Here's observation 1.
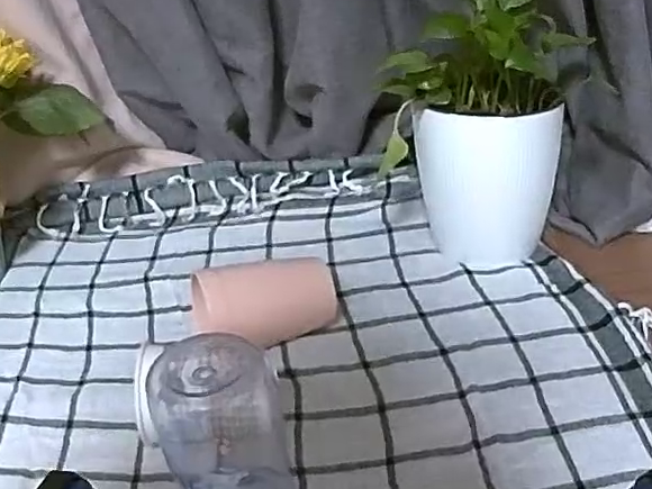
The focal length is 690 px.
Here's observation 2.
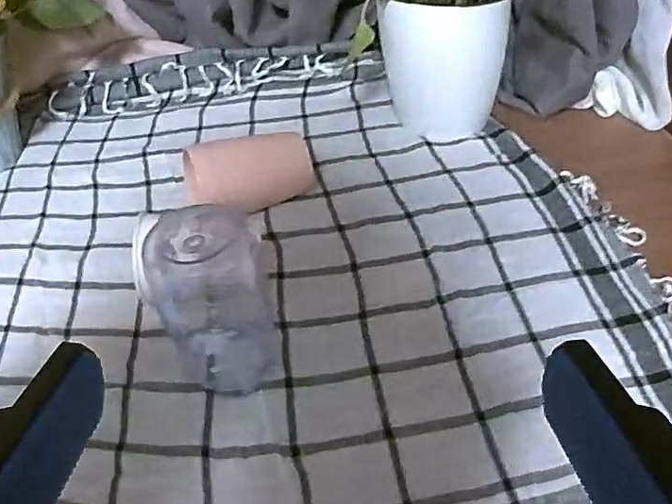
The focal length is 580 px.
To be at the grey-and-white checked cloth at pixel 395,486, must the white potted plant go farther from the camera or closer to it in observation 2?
Closer.

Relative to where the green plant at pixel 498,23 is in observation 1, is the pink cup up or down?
Down.

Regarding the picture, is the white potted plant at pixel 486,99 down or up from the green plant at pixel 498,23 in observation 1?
Down.

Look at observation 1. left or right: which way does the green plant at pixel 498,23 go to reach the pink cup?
Left.

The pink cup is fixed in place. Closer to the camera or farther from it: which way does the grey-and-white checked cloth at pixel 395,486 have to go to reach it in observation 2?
Farther.

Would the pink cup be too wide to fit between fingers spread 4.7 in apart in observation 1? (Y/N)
N.

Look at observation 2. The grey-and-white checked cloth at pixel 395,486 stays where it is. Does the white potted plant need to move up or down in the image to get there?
Down.

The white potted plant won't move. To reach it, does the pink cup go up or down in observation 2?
Up.

